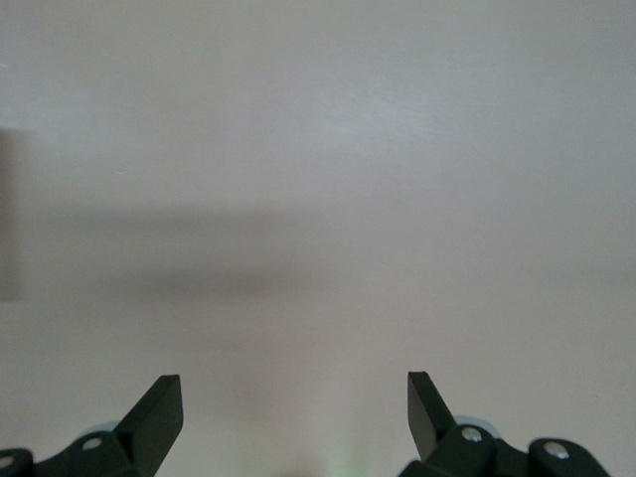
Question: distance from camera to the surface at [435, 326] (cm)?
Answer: ~60.6 cm

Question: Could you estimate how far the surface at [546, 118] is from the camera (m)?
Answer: ~0.541 m

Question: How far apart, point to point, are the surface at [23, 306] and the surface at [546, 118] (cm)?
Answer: ~82.7 cm

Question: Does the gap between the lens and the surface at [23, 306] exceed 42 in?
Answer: nope

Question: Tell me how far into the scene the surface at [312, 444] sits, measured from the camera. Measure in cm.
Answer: ~64.9 cm

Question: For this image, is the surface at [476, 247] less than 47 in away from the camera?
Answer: yep

